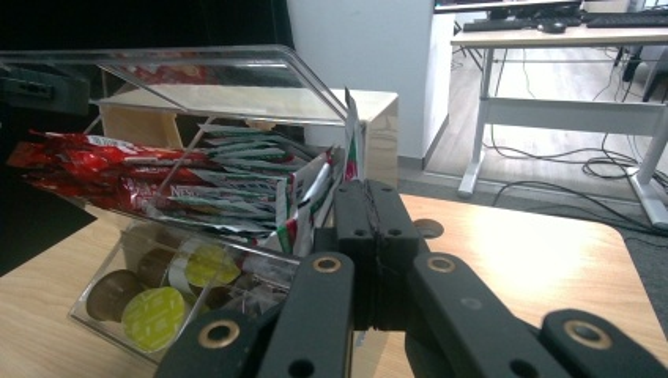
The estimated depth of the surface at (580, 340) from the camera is 2.0 in.
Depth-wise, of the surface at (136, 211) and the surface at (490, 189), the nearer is the surface at (136, 211).
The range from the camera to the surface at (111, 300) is 12.9 in.
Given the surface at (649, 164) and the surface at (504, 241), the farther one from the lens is the surface at (649, 164).
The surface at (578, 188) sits 65.2 in from the camera.
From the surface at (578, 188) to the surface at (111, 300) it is 76.6 in.
